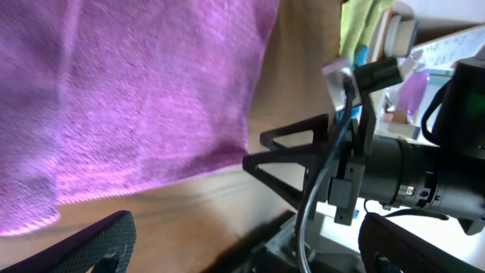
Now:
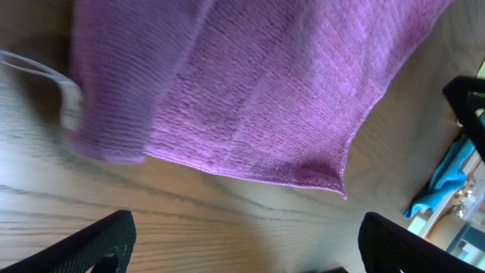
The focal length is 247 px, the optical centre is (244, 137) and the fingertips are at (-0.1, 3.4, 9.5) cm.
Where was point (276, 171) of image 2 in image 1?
[188, 167]
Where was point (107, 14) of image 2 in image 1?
out of view
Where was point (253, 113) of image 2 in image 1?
[147, 134]
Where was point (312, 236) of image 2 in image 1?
[248, 199]
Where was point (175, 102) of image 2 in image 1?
[72, 156]
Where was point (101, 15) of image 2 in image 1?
out of view
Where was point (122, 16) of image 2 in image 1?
out of view
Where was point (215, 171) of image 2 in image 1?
[133, 189]
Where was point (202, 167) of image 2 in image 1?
[120, 191]
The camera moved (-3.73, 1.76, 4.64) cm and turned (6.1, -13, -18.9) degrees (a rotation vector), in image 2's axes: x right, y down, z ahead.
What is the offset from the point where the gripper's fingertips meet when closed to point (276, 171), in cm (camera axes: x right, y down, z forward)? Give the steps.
In image 1: (188, 167)
Lens distortion: small
With the camera's turn undone = (188, 167) rotated by (-6.1, 13, 18.9) degrees = (233, 182)
Parallax in x = 233 - 276 = -43 px
Pixels from centre = 233 - 244 = -11 px
Depth = (focal length · move right - pixels from centre · move ahead) / parallax = (247 · (-3.73) - (-11) · 4.64) / (-43) = (-921.31 - (-51.04)) / (-43) = -870.27 / (-43) = 20.2 cm
Right of the camera = (x - centre x) · depth / focal length = (276 - 244) · 20.2 / 247 = 2.6 cm
Down from the camera = (y - centre y) · depth / focal length = (171 - 137) · 20.2 / 247 = 2.8 cm
From the fingertips = (right, down, depth) - fingertips = (2.6, 2.8, 20.2) - (-0.1, 3.4, 9.5) = (2.7, -0.6, 10.7) cm
Is that point where the fingertips would close? no
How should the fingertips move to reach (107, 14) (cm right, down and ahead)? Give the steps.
In image 1: out of view, so can't triangulate
Estimated depth ≈ 9.1 cm
Right of the camera = (x - centre x) · depth / focal length = (107 - 244) · 9.1 / 247 = -5.0 cm
Down from the camera = (y - centre y) · depth / focal length = (14 - 137) · 9.1 / 247 = -4.5 cm
From the fingertips = (right, down, depth) - fingertips = (-5.0, -4.5, 9.1) - (-0.1, 3.4, 9.5) = (-4.9, -7.9, -0.4) cm
Is that point where the fingertips would close? no
